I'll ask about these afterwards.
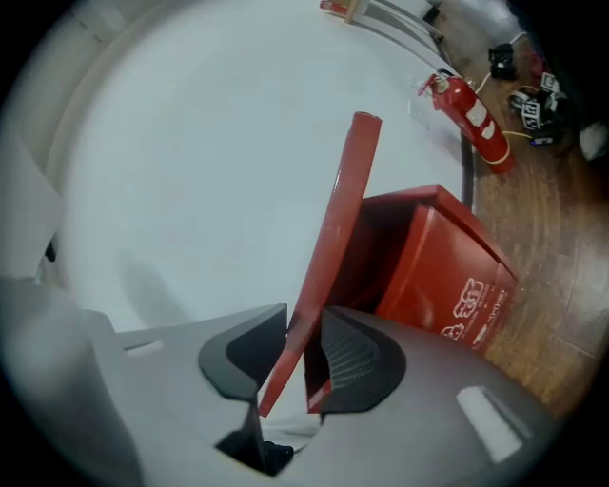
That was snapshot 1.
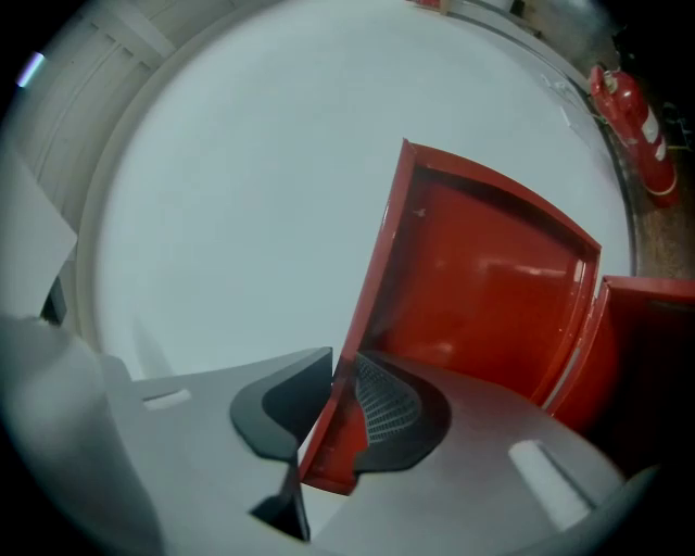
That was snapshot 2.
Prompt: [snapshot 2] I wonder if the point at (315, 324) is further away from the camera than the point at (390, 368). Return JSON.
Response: {"result": true}

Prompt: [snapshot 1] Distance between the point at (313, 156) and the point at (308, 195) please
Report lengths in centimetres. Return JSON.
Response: {"result_cm": 9.6}

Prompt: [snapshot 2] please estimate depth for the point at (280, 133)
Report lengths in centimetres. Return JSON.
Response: {"result_cm": 15.9}

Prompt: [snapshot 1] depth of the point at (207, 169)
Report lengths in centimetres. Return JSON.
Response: {"result_cm": 28.6}

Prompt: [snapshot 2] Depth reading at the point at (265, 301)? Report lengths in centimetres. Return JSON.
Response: {"result_cm": 17.3}

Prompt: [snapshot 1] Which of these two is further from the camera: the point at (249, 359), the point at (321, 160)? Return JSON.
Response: {"result": "point at (321, 160)"}

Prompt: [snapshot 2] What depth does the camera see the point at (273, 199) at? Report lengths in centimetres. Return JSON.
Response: {"result_cm": 16.6}

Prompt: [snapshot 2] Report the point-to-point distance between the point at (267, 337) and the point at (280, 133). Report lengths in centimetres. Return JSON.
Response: {"result_cm": 25.3}

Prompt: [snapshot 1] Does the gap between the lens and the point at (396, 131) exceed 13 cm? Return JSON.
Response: {"result": true}

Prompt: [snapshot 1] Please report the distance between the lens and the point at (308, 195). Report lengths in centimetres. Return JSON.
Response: {"result_cm": 32.2}

